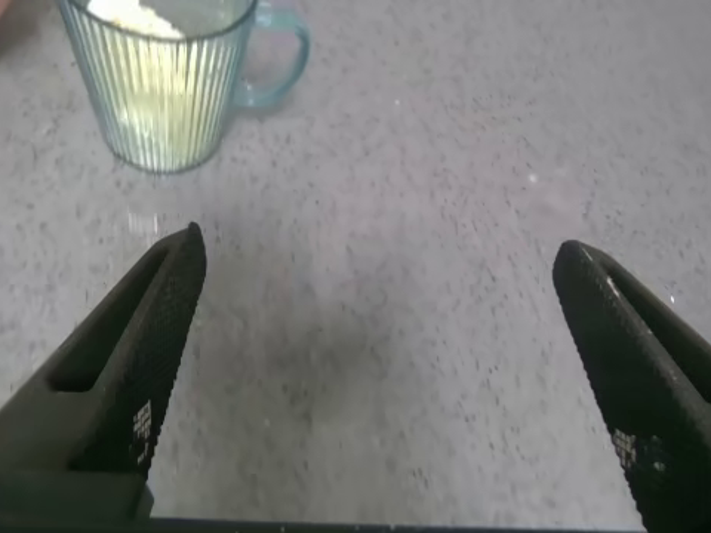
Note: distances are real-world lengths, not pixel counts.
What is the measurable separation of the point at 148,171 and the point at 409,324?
7.03 inches

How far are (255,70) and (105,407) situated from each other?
30.5cm

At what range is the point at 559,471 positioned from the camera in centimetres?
29.0

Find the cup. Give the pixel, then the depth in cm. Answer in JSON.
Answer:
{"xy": [172, 82], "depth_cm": 21.0}

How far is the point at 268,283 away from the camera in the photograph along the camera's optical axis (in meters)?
0.273

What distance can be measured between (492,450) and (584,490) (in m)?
0.066

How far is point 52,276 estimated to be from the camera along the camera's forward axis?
23.5 cm

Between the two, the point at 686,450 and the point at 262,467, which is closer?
the point at 686,450

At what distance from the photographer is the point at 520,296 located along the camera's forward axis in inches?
13.04

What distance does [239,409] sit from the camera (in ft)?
0.794

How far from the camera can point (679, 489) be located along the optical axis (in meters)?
0.075

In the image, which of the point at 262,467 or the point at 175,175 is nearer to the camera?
the point at 262,467

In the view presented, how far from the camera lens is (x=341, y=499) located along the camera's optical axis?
0.242 m

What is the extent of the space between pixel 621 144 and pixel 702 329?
170 millimetres

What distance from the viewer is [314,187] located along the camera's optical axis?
0.309 m

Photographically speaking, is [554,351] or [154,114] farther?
[554,351]

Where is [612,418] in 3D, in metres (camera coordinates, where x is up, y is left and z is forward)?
(-0.029, -0.049, 0.093)

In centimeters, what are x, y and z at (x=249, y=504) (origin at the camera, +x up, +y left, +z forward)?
(-11.4, 5.1, 22.7)
